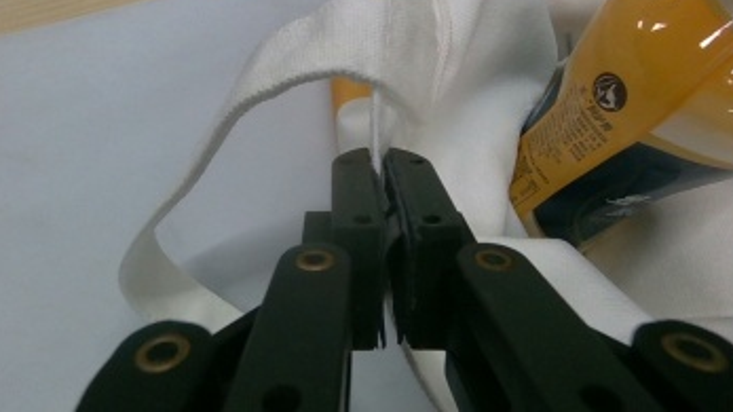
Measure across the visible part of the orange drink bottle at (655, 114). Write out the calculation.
Real size ~ 5.6 cm
Edges: (609, 0), (685, 186)
Size in the image = sqrt((685 - 609)**2 + (186 - 0)**2) = 201 px
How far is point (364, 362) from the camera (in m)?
0.189
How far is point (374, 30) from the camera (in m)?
0.104
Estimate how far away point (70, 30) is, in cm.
25.5
